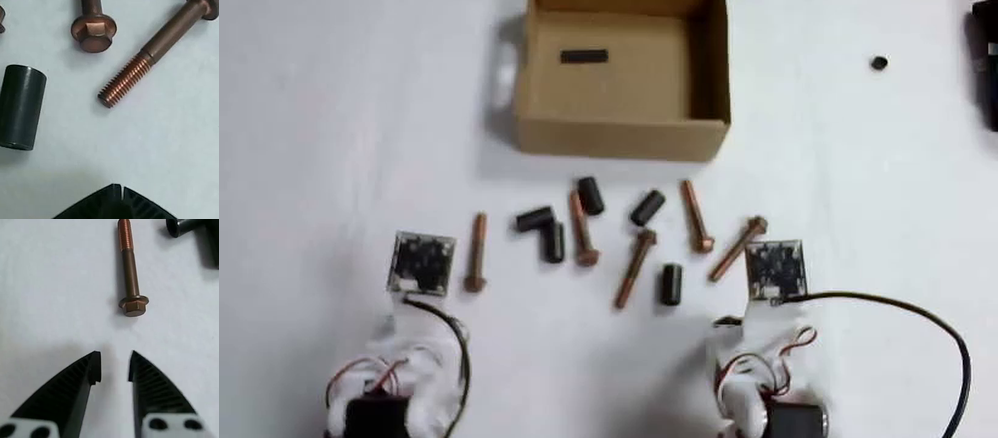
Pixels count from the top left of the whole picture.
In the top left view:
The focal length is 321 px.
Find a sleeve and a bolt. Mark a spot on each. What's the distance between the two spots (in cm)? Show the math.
Sleeve: at (18, 107), depth ~ 13.2 cm
Bolt: at (163, 43), depth ~ 14.2 cm
Offset in the image plane ~ 6.7 cm
Depth offset = 14.2 - 13.2 = 1.0 cm
Distance = sqrt(offset in the image plane**2 + depth offset**2) = sqrt(6.7**2 + 1.0**2) = 6.8 cm
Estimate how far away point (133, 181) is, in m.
0.14
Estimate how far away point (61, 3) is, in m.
0.15
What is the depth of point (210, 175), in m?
0.14
